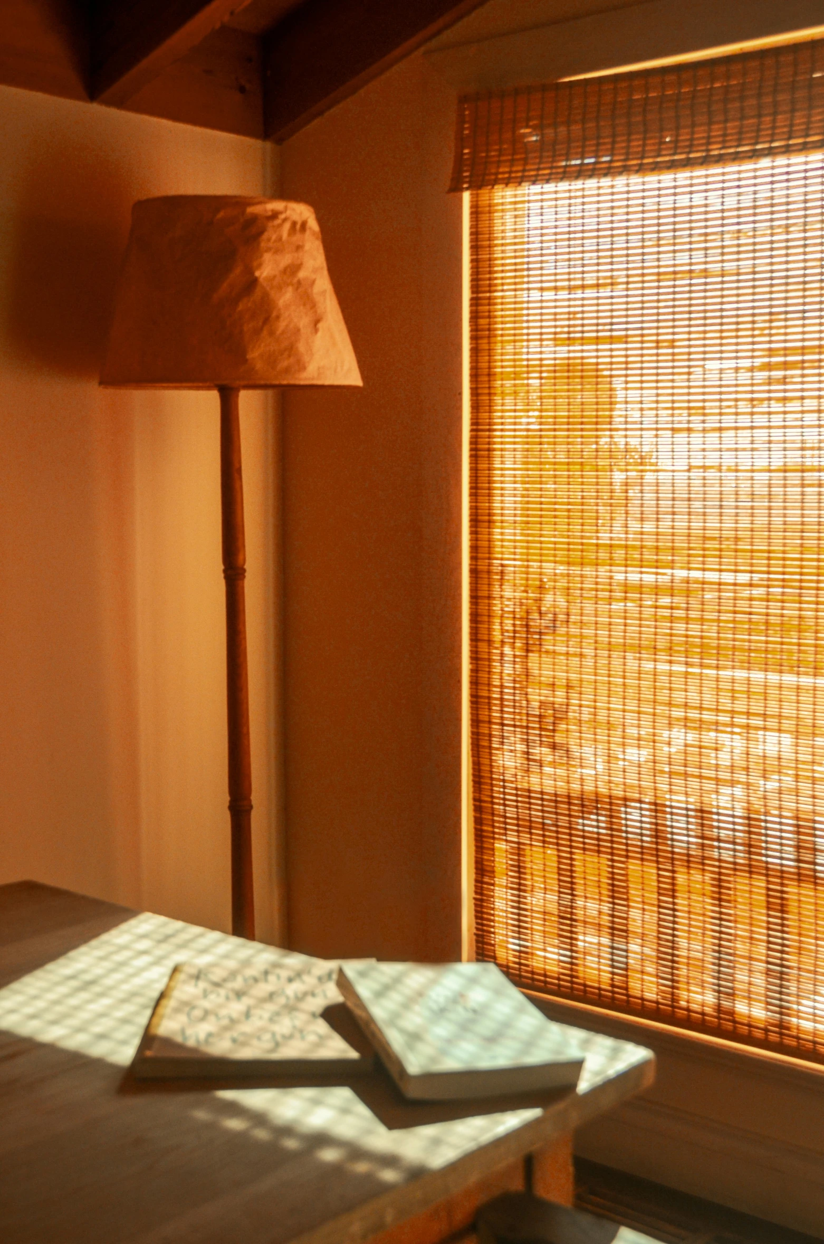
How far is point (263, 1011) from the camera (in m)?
1.19
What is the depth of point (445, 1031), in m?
1.14
